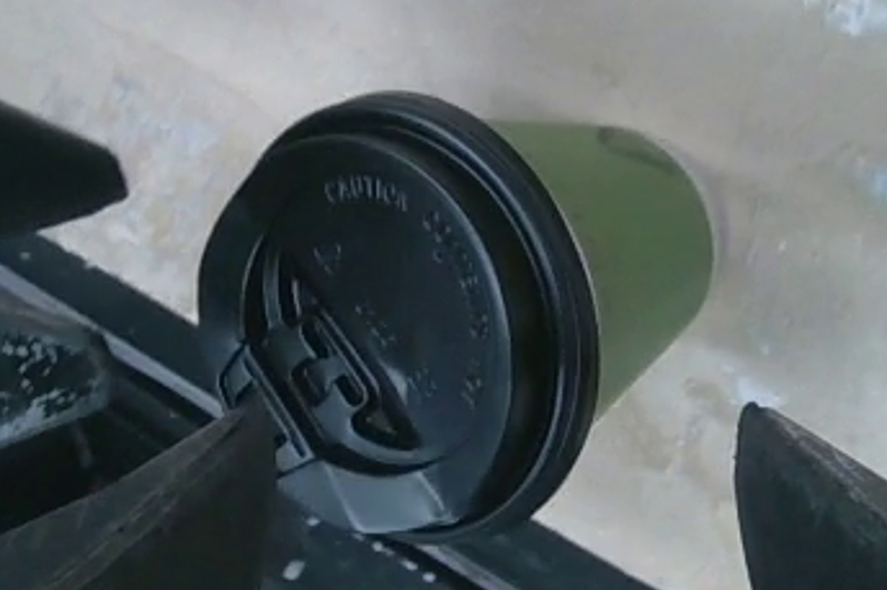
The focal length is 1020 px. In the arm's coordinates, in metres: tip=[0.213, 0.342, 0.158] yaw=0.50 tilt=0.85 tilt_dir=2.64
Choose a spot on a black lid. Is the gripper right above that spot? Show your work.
Black lid: at (395, 295)
Where the gripper would land: (612, 377)
Gap right in the picture ≈ -0.040 m
Gap up in the picture ≈ 0.013 m
Picture right, in the arm's axes = (cos(yaw), sin(yaw)) = (cos(0.50), sin(0.50)) = (0.878, 0.479)
Picture up, in the arm's axes = (-sin(yaw), cos(yaw)) = (-0.479, 0.878)
Move = gap right × picture right + gap up × picture up = -0.040 × (0.878, 0.479) + 0.013 × (-0.479, 0.878) = (-0.041, -0.008) m
New position = tip + move = (0.213, 0.342) + (-0.041, -0.008) = (0.172, 0.334) m
Length of the move = √((-0.041)² + (-0.008)²) = 0.042 m
Lined up (within 0.02 m)? 0.042 ≥ 0.02, so no
